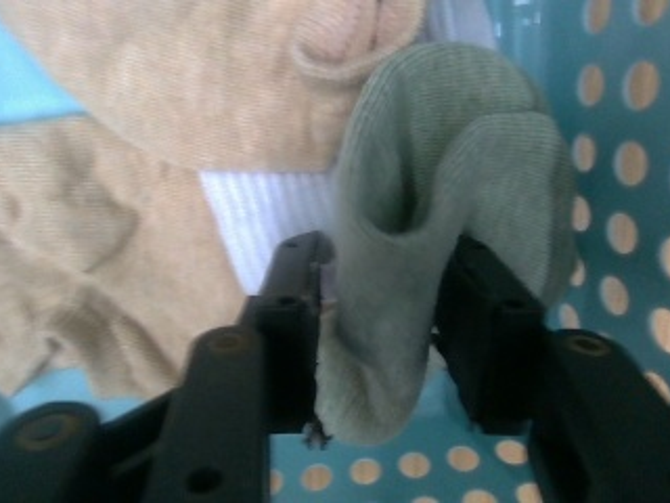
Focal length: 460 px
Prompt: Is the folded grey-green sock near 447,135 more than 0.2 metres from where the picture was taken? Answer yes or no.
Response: No

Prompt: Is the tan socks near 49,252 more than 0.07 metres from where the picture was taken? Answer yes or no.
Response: Yes

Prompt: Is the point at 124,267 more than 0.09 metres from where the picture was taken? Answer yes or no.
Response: Yes

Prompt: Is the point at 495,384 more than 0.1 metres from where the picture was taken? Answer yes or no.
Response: No

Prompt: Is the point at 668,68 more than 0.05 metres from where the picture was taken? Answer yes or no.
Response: Yes

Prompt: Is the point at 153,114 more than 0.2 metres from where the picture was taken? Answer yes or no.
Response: No

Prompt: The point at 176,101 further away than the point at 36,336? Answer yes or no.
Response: No

